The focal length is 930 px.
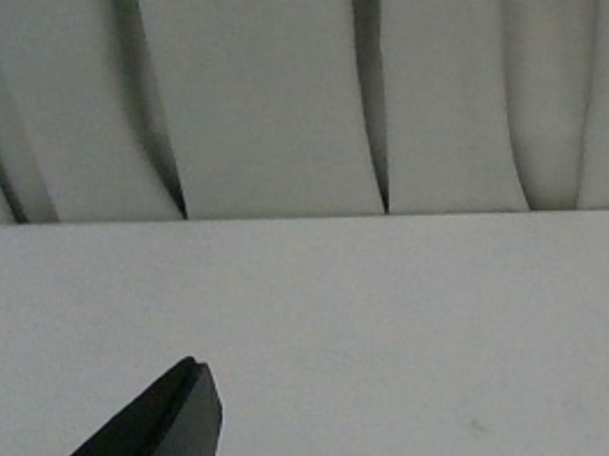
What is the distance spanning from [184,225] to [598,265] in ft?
0.879

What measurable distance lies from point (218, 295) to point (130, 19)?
0.546ft

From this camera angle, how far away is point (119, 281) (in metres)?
0.584

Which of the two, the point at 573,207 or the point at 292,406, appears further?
the point at 573,207

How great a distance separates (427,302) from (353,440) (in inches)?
4.21

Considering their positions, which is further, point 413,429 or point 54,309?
point 54,309

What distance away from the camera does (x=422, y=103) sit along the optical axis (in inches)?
21.27

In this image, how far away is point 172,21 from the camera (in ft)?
1.699

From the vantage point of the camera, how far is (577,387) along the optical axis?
466 millimetres

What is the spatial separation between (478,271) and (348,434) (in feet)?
0.465

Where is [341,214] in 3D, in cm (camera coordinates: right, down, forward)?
(2.5, -0.9, 61.1)

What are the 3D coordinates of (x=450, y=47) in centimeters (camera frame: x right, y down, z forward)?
(8.2, -10.2, 51.0)

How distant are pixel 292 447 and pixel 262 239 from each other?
0.175 meters

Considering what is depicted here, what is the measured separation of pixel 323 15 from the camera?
50.5 centimetres

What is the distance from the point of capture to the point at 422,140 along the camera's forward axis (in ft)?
1.840

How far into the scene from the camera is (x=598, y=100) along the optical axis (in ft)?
1.728

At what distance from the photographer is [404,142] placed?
56.4cm

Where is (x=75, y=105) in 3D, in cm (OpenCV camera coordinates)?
(-13.2, -7.3, 57.0)

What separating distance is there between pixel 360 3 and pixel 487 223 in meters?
0.169

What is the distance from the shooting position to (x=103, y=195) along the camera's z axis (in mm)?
620

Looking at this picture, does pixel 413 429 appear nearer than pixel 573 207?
Yes
